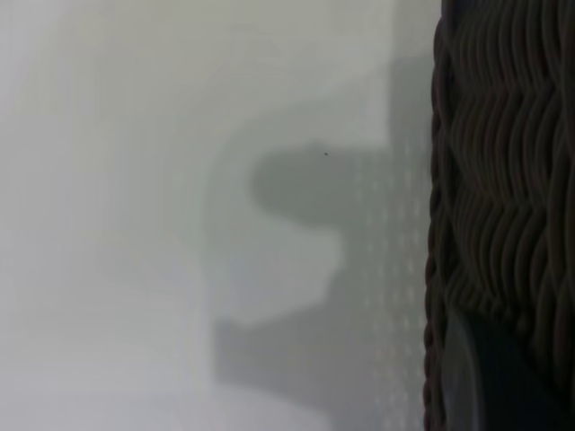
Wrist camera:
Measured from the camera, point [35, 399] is 25.0 cm away.
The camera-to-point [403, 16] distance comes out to 22.6 cm.
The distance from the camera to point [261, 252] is 23.5 cm.
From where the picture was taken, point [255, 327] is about 23.8 cm away.
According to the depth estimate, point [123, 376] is 24.7 cm from the camera.
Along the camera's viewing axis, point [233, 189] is 23.5 cm out.
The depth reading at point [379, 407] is 23.0 cm.
